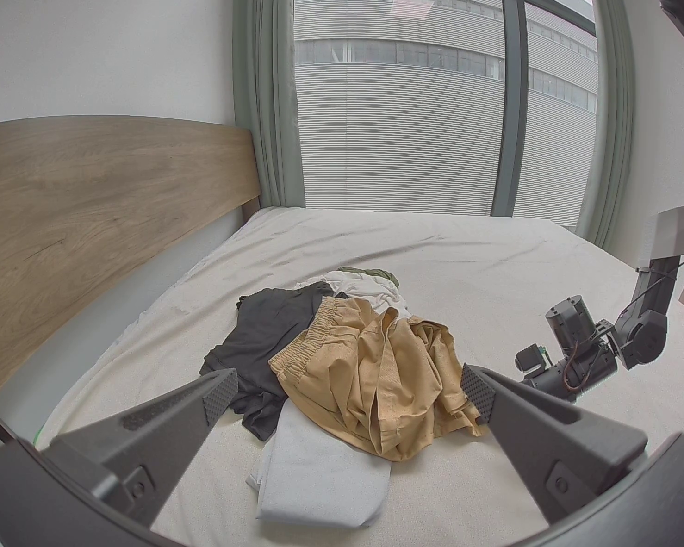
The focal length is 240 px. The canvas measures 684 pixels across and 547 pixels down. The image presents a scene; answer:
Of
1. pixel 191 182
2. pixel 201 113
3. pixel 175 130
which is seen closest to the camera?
pixel 175 130

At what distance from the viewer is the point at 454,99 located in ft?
3.852

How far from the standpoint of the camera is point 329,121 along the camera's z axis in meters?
1.266

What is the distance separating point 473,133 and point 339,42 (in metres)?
1.017

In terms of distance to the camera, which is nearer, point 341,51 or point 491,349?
point 491,349

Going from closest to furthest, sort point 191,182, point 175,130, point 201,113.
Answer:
point 175,130 < point 191,182 < point 201,113

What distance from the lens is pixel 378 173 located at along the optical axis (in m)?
1.404

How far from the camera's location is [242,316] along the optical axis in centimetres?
48.4

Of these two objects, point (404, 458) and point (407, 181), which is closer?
point (404, 458)

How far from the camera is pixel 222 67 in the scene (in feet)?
2.889

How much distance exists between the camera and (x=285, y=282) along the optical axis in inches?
25.89

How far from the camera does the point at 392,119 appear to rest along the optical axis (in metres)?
1.254

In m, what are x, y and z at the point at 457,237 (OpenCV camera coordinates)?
(0.510, -0.155, 0.985)

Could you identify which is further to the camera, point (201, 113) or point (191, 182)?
point (201, 113)

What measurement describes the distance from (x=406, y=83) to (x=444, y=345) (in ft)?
4.889

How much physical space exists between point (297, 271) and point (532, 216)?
1698 millimetres

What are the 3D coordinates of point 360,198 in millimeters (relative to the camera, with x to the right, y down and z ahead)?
(116, -477, 1470)

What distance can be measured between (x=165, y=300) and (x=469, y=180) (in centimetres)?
171.6

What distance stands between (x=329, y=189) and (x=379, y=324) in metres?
1.234

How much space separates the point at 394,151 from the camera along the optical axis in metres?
1.342

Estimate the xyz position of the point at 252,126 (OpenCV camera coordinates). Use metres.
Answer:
(-0.503, -0.812, 1.143)

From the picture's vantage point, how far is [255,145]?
47.33 inches

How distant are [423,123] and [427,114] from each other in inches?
2.75
